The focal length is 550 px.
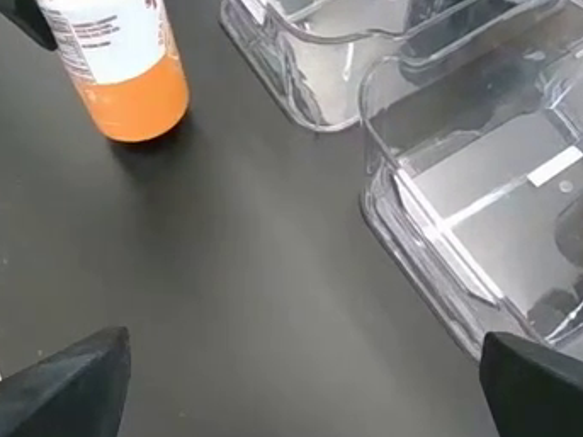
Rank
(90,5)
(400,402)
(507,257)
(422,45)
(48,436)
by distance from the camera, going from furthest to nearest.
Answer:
(422,45)
(507,257)
(400,402)
(90,5)
(48,436)

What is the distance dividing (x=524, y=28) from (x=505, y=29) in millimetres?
12

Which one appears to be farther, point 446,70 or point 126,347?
point 446,70

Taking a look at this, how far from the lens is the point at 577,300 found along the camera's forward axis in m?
0.335

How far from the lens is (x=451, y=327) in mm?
329

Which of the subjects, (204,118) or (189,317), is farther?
(204,118)

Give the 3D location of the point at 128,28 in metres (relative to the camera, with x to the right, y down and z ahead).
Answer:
(-0.086, -0.099, 0.287)

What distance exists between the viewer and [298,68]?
15.76 inches

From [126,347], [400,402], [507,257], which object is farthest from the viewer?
[507,257]

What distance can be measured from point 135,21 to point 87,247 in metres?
0.147

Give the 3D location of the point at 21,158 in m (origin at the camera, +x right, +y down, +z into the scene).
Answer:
(-0.191, -0.042, 0.377)

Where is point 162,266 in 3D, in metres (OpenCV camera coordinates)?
(-0.083, 0.031, 0.346)

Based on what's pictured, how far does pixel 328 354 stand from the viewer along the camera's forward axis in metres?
0.324

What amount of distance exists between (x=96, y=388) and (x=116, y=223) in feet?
0.939

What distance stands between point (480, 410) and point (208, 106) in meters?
0.263

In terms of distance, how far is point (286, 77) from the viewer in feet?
1.306

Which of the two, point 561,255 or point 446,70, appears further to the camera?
point 446,70

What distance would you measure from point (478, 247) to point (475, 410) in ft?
0.323

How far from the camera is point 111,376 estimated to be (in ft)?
0.302

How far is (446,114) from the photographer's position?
0.384 metres

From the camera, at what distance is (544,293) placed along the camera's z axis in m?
0.337

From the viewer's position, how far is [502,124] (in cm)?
38.1

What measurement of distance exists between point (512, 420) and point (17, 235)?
13.47 inches
